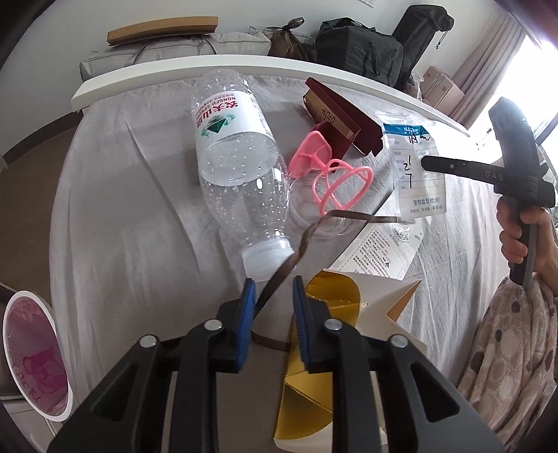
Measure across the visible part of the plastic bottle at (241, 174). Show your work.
Real size ≈ 5.9 cm
Edge pixels: (200, 181), (286, 168)
Size in the image = √((286 - 200)² + (181 - 168)²) = 87 px
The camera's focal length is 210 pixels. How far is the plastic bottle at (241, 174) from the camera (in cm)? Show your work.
Distance from the camera = focal length × real size / size in the image = 210 × 5.9 / 87 = 14.2 cm
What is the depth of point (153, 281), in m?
0.13
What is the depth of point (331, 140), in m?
0.19
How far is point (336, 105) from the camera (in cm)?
20.7
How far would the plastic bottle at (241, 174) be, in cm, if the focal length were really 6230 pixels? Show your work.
Distance from the camera = focal length × real size / size in the image = 6230 × 5.9 / 87 = 422.5 cm
